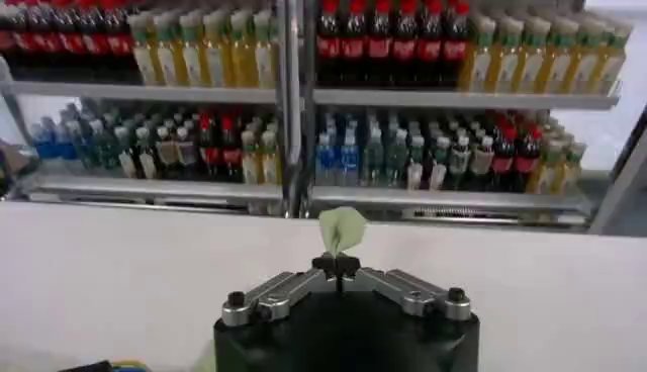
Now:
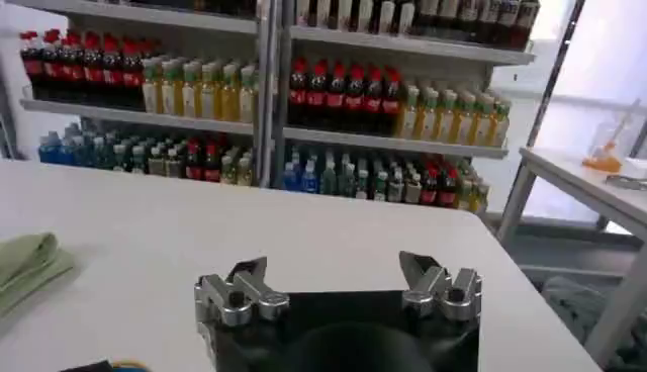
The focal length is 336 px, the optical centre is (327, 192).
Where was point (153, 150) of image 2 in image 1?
[159, 131]
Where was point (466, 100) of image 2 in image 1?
[563, 31]
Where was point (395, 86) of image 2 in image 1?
[462, 20]
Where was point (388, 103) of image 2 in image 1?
[452, 46]
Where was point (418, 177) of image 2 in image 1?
[489, 141]
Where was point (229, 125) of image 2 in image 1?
[247, 93]
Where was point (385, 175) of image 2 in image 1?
[446, 142]
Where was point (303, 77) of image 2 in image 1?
[336, 20]
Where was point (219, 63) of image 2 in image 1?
[225, 11]
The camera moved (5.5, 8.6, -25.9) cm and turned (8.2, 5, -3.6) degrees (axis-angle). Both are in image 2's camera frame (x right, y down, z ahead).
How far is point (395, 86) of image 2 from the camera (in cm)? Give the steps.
Same point in image 1: (462, 20)
Lens distortion: small
Corrected for the turn = (462, 20) rotated by (-8.2, -5, 3.6) degrees = (431, 88)
Parallax in x = 431 - 395 = 36 px
Pixels from centre = 431 - 327 = 104 px
Depth = (focal length * move right - pixels from centre * move ahead) / parallax = (336 * 5.5 - 104 * (-25.9)) / 36 = (1848 - (-2693.6)) / 36 = 4541.6 / 36 = 126.2 cm
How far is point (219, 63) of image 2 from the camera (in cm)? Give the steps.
Same point in image 1: (225, 11)
Lens distortion: small
Corrected for the turn = (225, 11) rotated by (-8.2, -5, 3.6) degrees = (210, 58)
Parallax in x = 210 - 219 = -9 px, too small to triangulate
Depth by eye ≈ 132.1 cm
